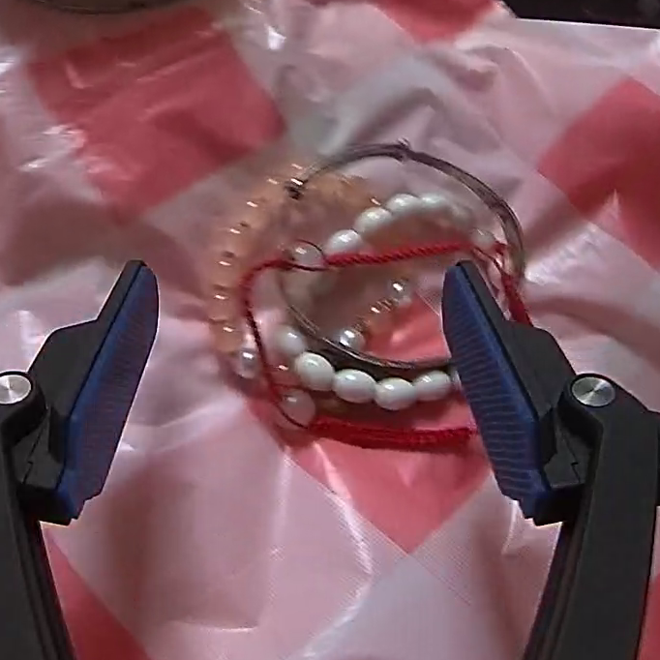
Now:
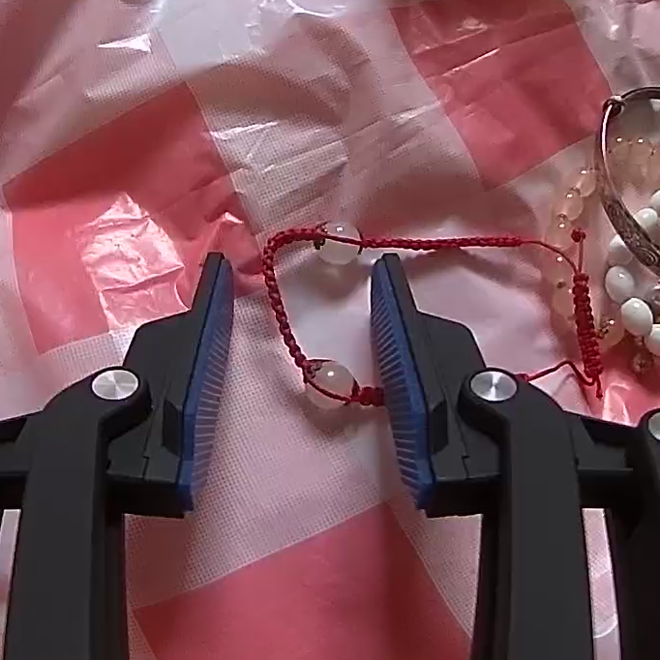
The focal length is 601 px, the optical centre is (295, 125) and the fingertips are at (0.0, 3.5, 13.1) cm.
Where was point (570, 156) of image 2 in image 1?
[224, 179]
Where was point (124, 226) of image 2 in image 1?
out of view
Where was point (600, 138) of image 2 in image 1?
[264, 159]
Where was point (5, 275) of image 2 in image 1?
out of view
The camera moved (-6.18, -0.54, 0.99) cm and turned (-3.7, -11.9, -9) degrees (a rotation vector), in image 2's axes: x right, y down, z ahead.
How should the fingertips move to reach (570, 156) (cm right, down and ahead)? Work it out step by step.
In image 1: (224, 179)
Lens distortion: too large to triangulate
Depth by eye: about 15.0 cm
Right of the camera: about 7.4 cm
Down from the camera: about 0.8 cm
Offset = (right, down, depth) - fingertips = (7.4, 0.8, 15.0) - (0.0, 3.5, 13.1) = (7.4, -2.7, 1.9) cm
Between the fingers? no
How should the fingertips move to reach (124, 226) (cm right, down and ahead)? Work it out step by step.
In image 1: out of view, so can't triangulate
Depth by eye: about 13.3 cm
Right of the camera = (x - centre x) * depth / focal length = (124 - 295) * 13.3 / 601 = -3.8 cm
Down from the camera = (y - centre y) * depth / focal length = (226 - 125) * 13.3 / 601 = 2.2 cm
Offset = (right, down, depth) - fingertips = (-3.8, 2.2, 13.3) - (0.0, 3.5, 13.1) = (-3.8, -1.3, 0.2) cm
Between the fingers? maybe
